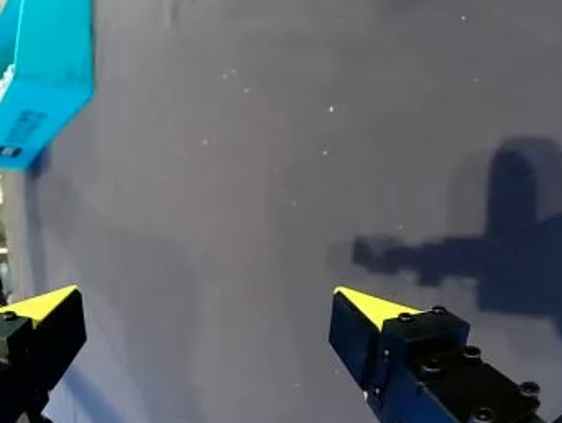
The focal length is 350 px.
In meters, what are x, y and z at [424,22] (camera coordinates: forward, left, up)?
(0.222, -0.118, 0.137)

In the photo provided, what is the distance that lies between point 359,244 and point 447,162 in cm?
9.0

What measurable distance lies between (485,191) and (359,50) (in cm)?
14.5

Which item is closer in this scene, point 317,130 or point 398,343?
point 398,343

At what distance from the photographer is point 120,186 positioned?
41.5 centimetres

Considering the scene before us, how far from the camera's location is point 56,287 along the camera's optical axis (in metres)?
0.538

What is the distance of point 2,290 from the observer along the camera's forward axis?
271.5 centimetres

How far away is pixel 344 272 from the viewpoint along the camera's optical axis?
0.267 m

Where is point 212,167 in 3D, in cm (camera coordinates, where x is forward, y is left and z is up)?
(33.2, 6.7, 4.3)

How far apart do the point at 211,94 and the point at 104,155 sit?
0.212m

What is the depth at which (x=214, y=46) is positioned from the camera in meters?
0.328

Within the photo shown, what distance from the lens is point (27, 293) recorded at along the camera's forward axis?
0.641 metres

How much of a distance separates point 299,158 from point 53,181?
0.499m

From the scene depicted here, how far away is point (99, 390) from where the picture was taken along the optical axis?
1.540 ft

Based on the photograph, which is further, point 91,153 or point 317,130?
point 91,153

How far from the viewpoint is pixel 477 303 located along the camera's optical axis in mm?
214

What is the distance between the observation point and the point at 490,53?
7.83 inches

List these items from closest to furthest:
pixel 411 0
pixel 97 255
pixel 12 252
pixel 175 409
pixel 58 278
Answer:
pixel 411 0 < pixel 175 409 < pixel 97 255 < pixel 58 278 < pixel 12 252

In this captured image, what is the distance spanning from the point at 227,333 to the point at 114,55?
41.3 cm

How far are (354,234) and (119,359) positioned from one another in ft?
1.258

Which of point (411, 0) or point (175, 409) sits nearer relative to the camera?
point (411, 0)

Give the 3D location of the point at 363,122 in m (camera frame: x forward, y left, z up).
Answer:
(0.255, -0.065, 0.066)

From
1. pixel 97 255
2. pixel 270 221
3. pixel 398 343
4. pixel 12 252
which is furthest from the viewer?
pixel 12 252
